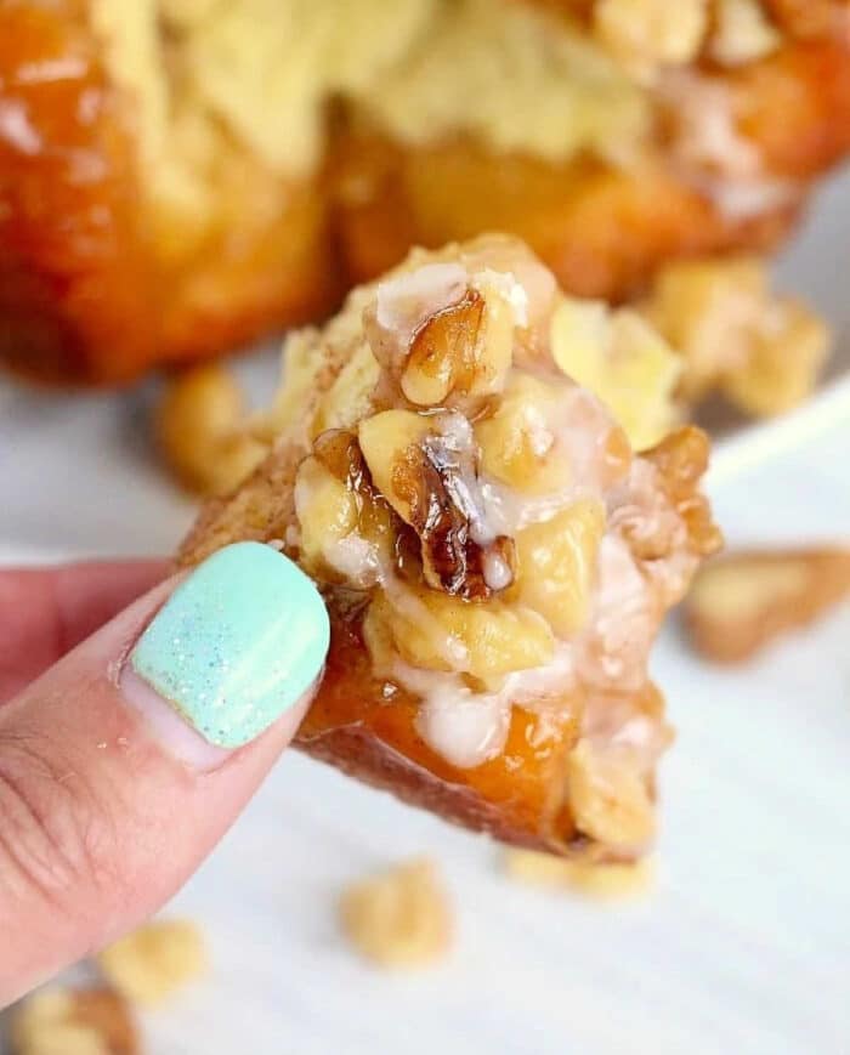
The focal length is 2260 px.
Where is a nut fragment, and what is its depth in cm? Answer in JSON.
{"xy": [437, 498], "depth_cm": 15.4}
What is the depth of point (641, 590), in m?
0.168
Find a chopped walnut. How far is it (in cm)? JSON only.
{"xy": [738, 335], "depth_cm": 23.9}
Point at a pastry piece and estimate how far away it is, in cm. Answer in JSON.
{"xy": [481, 548], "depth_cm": 15.5}
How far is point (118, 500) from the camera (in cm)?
24.2
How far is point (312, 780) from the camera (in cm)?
23.7
